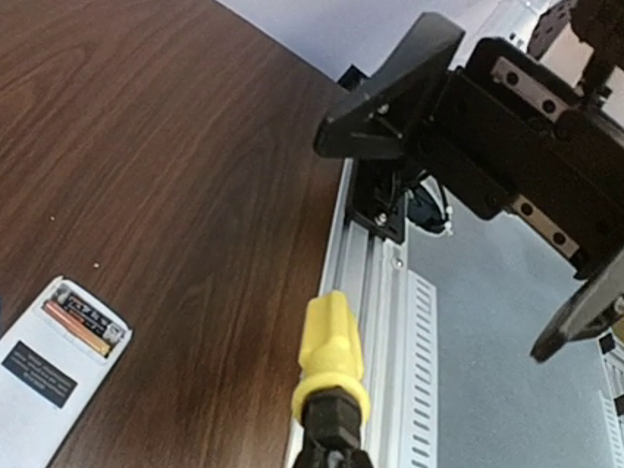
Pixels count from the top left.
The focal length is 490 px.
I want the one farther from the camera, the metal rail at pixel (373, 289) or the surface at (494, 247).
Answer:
surface at (494, 247)
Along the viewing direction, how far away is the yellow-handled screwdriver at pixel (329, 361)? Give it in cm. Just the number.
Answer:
12.6
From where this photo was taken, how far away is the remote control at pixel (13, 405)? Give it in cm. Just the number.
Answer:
19.5
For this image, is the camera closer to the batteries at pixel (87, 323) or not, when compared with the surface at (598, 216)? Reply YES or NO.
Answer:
NO
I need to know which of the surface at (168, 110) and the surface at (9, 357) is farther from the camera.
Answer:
surface at (168, 110)
